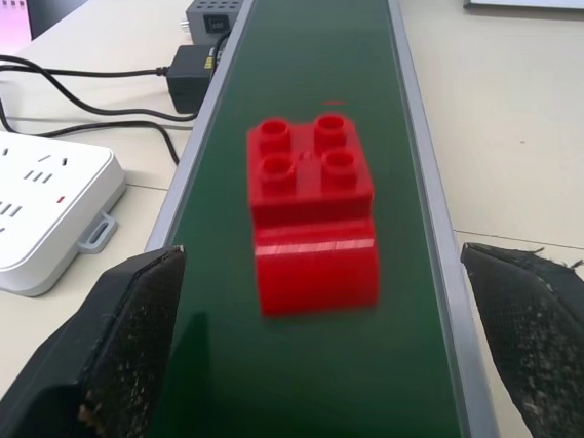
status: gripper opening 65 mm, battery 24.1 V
Input: Let me know whether point x=483, y=257 is farther from the camera than 2 inches. Yes or no?
Output: yes
Input: Point x=134, y=191 or the red block near x=312, y=209: which one is nearer the camera?
Output: Pretty sure it's the red block near x=312, y=209.
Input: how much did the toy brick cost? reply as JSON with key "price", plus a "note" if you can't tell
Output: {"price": null, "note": "can't tell the price from a photo"}
Input: how far is the red block near x=312, y=209 from point x=147, y=108 in real life
Output: 10.8 inches or so.
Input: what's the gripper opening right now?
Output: 65 mm
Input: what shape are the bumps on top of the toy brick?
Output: short round cylinders
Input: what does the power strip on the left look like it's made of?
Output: It looks like white plastic.
